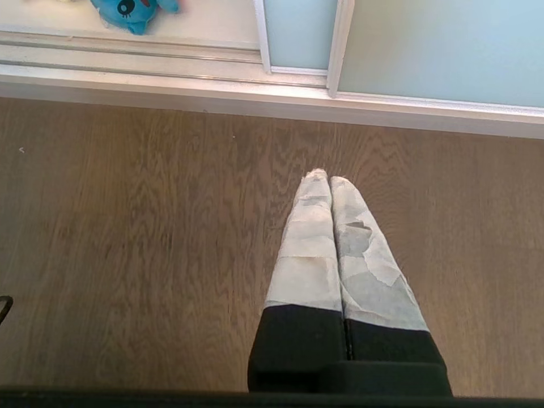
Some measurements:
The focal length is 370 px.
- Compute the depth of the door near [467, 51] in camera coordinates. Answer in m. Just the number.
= 0.521
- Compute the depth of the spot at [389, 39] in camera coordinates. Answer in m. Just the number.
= 0.517
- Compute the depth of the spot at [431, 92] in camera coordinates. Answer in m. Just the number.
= 0.629
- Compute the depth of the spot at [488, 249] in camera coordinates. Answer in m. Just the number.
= 0.682
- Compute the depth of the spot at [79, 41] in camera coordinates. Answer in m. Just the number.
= 0.722
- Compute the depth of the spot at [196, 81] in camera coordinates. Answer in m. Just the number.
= 0.693
